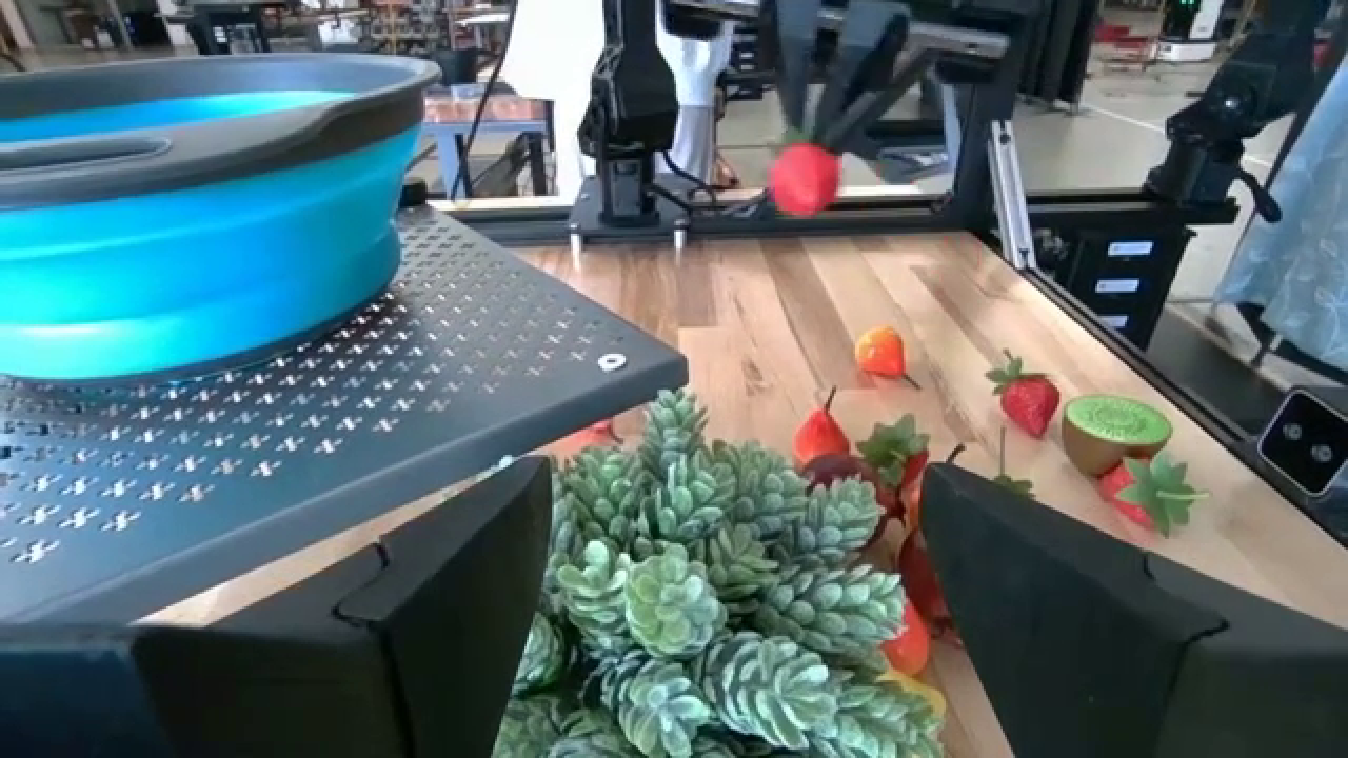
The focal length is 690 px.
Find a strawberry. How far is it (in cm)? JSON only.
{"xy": [1026, 390], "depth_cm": 41.9}
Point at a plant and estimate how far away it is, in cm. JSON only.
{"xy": [712, 622], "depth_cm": 14.1}
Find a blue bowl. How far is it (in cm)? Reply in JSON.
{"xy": [203, 169], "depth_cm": 15.6}
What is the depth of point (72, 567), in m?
0.154
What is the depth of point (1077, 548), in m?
0.075
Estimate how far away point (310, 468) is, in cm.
18.4
